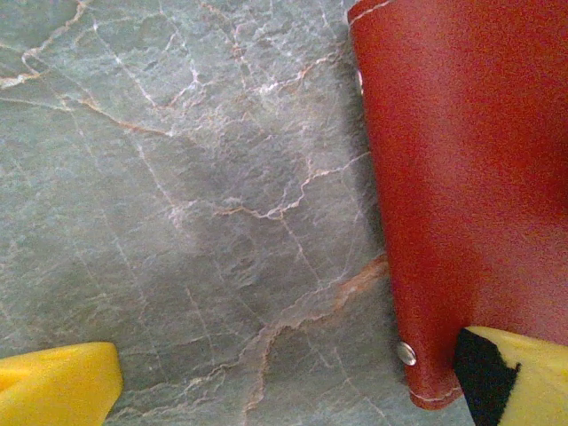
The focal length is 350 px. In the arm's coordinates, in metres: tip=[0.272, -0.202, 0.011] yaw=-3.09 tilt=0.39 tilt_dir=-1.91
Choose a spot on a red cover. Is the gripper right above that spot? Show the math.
Red cover: pixel (466, 77)
Spot straight below the gripper: (282, 336)
Offset right in the image ≈ 0.041 m
Offset up in the image ≈ 0.066 m
Image right, in the arm's axes = (cos(yaw), sin(yaw)) = (cos(-3.09), sin(-3.09)) = (-0.999, -0.052)
Image up, in the arm's axes = (-sin(yaw), cos(yaw)) = (0.052, -0.999)
Move = offset right × image right + offset up × image up = 0.041 × (-0.999, -0.052) + 0.066 × (0.052, -0.999) = (-0.038, -0.068) m
New position = tip + move = (0.272, -0.202) + (-0.038, -0.068) = (0.234, -0.270) m
Distance to move = √((-0.038)² + (-0.068)²) = 0.078 m
Lined up (within 0.02 m)? 0.078 ≥ 0.02, so no
